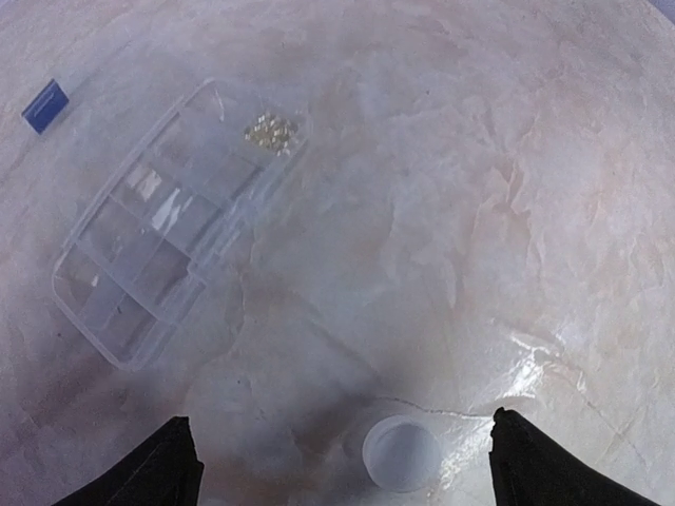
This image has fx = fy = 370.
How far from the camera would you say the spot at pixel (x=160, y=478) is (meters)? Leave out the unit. 0.073
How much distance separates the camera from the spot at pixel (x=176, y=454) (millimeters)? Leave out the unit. 82
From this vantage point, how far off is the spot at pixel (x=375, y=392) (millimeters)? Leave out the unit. 136
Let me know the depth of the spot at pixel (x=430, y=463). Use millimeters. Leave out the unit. 129
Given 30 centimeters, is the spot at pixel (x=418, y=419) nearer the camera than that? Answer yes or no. yes
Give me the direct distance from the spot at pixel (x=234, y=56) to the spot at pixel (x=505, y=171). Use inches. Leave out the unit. 6.1
